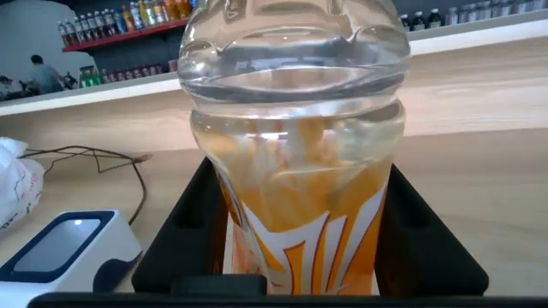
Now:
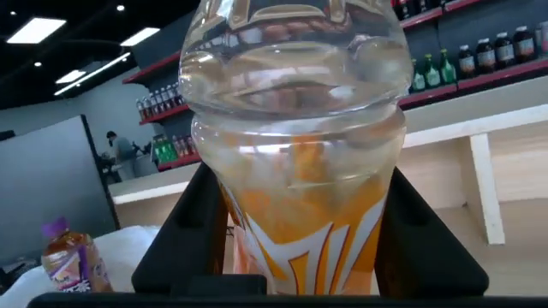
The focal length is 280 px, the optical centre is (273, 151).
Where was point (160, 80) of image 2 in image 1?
[87, 4]
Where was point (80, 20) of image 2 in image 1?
out of view
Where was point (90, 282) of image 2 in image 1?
out of view
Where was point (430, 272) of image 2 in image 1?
on the gripper
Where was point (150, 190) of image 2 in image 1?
[12, 108]
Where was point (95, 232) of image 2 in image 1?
out of view
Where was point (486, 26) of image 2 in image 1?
out of view
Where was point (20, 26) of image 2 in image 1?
out of view
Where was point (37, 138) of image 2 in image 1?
out of view
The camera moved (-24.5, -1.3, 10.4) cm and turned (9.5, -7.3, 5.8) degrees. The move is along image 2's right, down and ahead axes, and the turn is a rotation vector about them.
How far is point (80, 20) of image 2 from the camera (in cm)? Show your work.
Match in image 1: out of view, so can't triangulate
Estimated depth ≈ 283.1 cm
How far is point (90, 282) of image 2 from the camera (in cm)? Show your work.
Match in image 1: out of view, so can't triangulate
Estimated depth ≈ 39.8 cm
